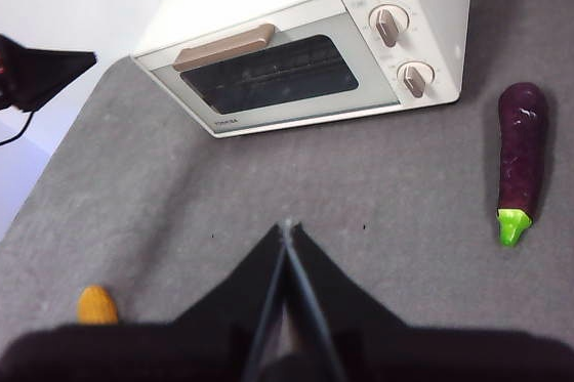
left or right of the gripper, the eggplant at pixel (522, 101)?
right
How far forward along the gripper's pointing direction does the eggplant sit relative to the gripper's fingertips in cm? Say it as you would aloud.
thirty centimetres
